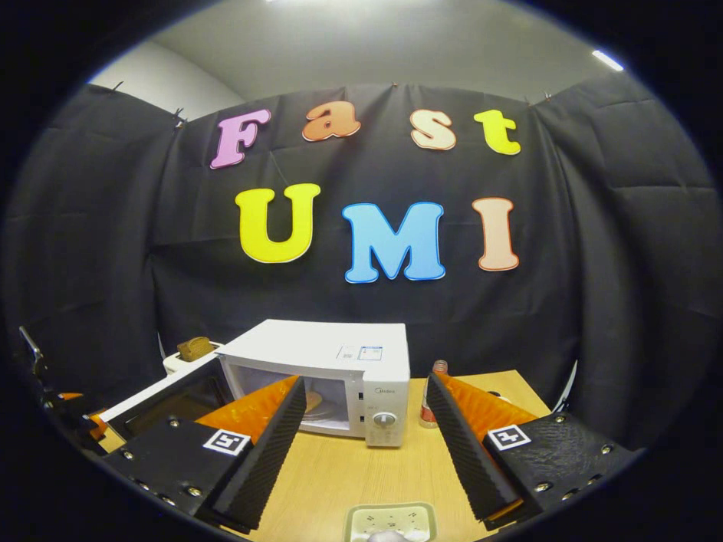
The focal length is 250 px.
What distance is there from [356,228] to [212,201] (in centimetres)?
60.6

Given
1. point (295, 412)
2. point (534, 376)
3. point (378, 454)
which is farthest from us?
point (534, 376)

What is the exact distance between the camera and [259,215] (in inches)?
32.42

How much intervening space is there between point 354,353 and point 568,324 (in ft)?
2.83

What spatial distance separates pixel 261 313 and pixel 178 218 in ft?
1.86

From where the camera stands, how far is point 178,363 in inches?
18.72

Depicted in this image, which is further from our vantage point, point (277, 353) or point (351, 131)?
point (351, 131)

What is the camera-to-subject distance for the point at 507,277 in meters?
0.76

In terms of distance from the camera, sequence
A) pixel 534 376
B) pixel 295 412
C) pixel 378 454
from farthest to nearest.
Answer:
pixel 534 376 → pixel 378 454 → pixel 295 412

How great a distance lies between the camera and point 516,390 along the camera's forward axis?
543 mm

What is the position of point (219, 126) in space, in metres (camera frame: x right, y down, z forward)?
(-0.662, -0.775, 0.810)

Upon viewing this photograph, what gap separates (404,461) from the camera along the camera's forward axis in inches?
14.04

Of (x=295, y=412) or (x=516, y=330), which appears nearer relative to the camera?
(x=295, y=412)

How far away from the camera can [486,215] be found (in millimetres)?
772

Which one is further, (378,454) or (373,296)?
(373,296)

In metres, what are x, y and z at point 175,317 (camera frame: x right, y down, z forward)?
(-0.742, 0.205, 0.757)

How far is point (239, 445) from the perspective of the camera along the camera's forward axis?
0.183 ft

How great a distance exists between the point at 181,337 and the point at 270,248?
0.56 metres

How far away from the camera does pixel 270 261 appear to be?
0.83 meters

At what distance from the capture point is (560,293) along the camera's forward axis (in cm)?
70.9

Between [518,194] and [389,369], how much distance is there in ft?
2.75

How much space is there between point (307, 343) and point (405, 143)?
814mm

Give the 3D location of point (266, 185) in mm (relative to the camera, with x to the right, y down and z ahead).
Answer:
(-356, -367, 821)
